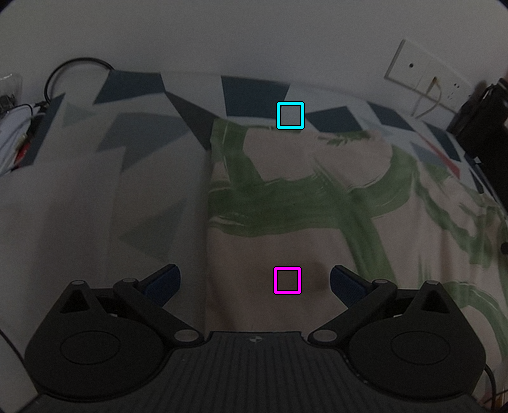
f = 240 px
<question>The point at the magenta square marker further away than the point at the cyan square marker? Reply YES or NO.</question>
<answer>NO</answer>
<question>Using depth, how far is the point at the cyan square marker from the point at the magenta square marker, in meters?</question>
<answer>roughly 0.218 meters</answer>
